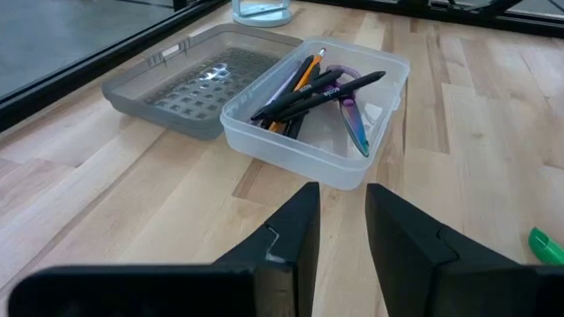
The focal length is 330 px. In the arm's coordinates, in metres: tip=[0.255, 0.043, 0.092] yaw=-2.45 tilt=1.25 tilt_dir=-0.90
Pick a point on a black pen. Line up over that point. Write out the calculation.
Black pen: pixel (298, 109)
Spot straight below the gripper: below the image
Offset right in the image ≈ -0.020 m
Offset up in the image ≈ 0.181 m
Image right, in the arm's axes = (cos(yaw), sin(yaw)) = (cos(-2.45), sin(-2.45)) = (-0.770, -0.638)
Image up, in the arm's axes = (-sin(yaw), cos(yaw)) = (0.638, -0.770)
Move = offset right * image right + offset up * image up = -0.020 * (-0.770, -0.638) + 0.181 * (0.638, -0.770) = (0.131, -0.127) m
Target = tip + move = (0.255, 0.043) + (0.131, -0.127) = (0.386, -0.084) m
Distance to move = sqrt(0.131^2 + (-0.127)^2) = 0.182 m
Lined up already (within 0.02 m)? 0.182 >= 0.02, so no
